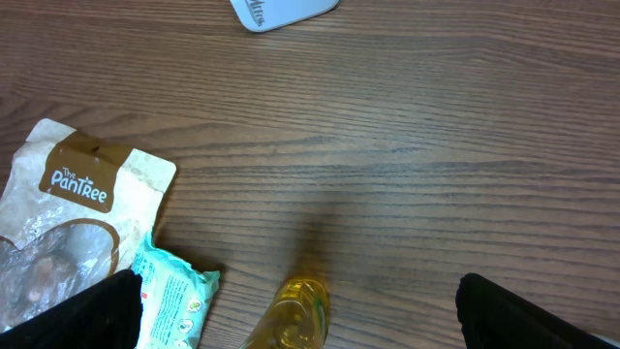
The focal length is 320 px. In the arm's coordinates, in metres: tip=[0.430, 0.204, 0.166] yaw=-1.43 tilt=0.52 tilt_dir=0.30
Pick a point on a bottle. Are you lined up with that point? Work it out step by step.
Bottle: at (292, 328)
Where the gripper would land: (326, 231)
Gap right in the picture: about -0.016 m
Gap up in the picture: about -0.045 m
Picture right, in the arm's axes = (cos(yaw), sin(yaw)) = (cos(-1.43), sin(-1.43)) = (0.140, -0.990)
Picture up, in the arm's axes = (-sin(yaw), cos(yaw)) = (0.990, 0.140)
Move = gap right * picture right + gap up * picture up = -0.016 * (0.140, -0.990) + (-0.045) * (0.990, 0.140) = (-0.047, 0.010) m
Target = tip + move = (0.430, 0.204) + (-0.047, 0.010) = (0.383, 0.214) m
Length of the move = sqrt((-0.047)^2 + 0.010^2) = 0.048 m
Lined up (within 0.02 m)? 0.048 >= 0.02, so no
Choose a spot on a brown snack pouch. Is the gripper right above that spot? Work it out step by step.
Brown snack pouch: at (87, 185)
Where the gripper would land: (326, 231)
Gap right in the picture: about -0.212 m
Gap up in the picture: about 0.038 m
Picture right, in the arm's axes = (cos(yaw), sin(yaw)) = (cos(-1.43), sin(-1.43)) = (0.140, -0.990)
Picture up, in the arm's axes = (-sin(yaw), cos(yaw)) = (0.990, 0.140)
Move = gap right * picture right + gap up * picture up = -0.212 * (0.140, -0.990) + 0.038 * (0.990, 0.140) = (0.008, 0.215) m
Target = tip + move = (0.430, 0.204) + (0.008, 0.215) = (0.438, 0.419) m
Length of the move = sqrt(0.008^2 + 0.215^2) = 0.215 m
Lined up (within 0.02 m)? 0.215 >= 0.02, so no
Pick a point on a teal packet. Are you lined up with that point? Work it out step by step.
Teal packet: at (177, 290)
Where the gripper would land: (326, 231)
Gap right in the picture: about -0.112 m
Gap up in the picture: about -0.043 m
Picture right, in the arm's axes = (cos(yaw), sin(yaw)) = (cos(-1.43), sin(-1.43)) = (0.140, -0.990)
Picture up, in the arm's axes = (-sin(yaw), cos(yaw)) = (0.990, 0.140)
Move = gap right * picture right + gap up * picture up = -0.112 * (0.140, -0.990) + (-0.043) * (0.990, 0.140) = (-0.058, 0.105) m
Target = tip + move = (0.430, 0.204) + (-0.058, 0.105) = (0.372, 0.309) m
Length of the move = sqrt((-0.058)^2 + 0.105^2) = 0.120 m
Lined up (within 0.02 m)? 0.120 >= 0.02, so no
